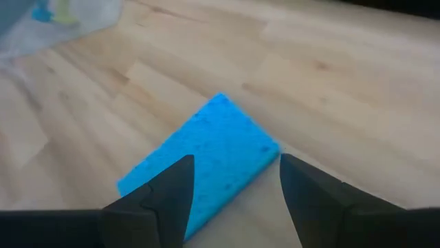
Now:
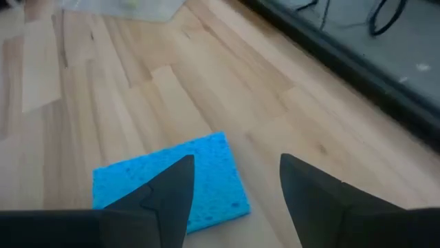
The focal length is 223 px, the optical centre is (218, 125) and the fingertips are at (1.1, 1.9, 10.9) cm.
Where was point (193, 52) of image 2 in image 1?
[155, 37]
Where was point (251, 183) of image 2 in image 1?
[269, 126]
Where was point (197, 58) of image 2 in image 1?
[162, 41]
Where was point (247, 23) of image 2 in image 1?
out of view
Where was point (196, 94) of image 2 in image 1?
[177, 72]
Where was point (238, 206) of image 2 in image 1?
[267, 149]
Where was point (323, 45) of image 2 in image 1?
out of view
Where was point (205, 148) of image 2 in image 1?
[211, 114]
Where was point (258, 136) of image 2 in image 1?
[255, 82]
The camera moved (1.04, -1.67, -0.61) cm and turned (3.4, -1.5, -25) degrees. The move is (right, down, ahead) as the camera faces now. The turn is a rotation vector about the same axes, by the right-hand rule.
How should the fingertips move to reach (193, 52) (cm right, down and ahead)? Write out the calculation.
Same point in image 1: (155, 37)
Lens distortion: small
With the camera's turn undone = (155, 37) rotated by (-3.4, 1.5, 25) degrees = (201, 36)
Disparity in y = 36 - 52 = -16 px
Pixels from centre = 36 - 125 = -89 px
Depth = (focal length · move down - pixels from centre · move ahead) / disparity = (223 · (-1.67) - (-89) · (-0.61)) / (-16) = (-372.41 - 54.29) / (-16) = -426.7 / (-16) = 26.7 cm
Right of the camera = (x - centre x) · depth / focal length = (193 - 218) · 26.7 / 223 = -3.0 cm
Down from the camera = (y - centre y) · depth / focal length = (52 - 125) · 26.7 / 223 = -8.7 cm
Offset = (right, down, depth) - fingertips = (-3.0, -8.7, 26.7) - (1.1, 1.9, 10.9) = (-4.1, -10.6, 15.8) cm
Between the fingers? no
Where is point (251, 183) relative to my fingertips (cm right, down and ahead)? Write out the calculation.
Same point in image 1: (269, 126)
Lens distortion: small
With the camera's turn undone = (269, 126) rotated by (-3.4, 1.5, 25) degrees = (267, 162)
Disparity in y = 162 - 183 = -21 px
Pixels from centre = 162 - 125 = 37 px
Depth = (focal length · move down - pixels from centre · move ahead) / disparity = (223 · (-1.67) - 37 · (-0.61)) / (-21) = (-372.41 - (-22.57)) / (-21) = -349.84 / (-21) = 16.7 cm
Right of the camera = (x - centre x) · depth / focal length = (251 - 218) · 16.7 / 223 = 2.5 cm
Down from the camera = (y - centre y) · depth / focal length = (183 - 125) · 16.7 / 223 = 4.3 cm
Offset = (right, down, depth) - fingertips = (2.5, 4.3, 16.7) - (1.1, 1.9, 10.9) = (1.4, 2.4, 5.8) cm
Between the fingers? no
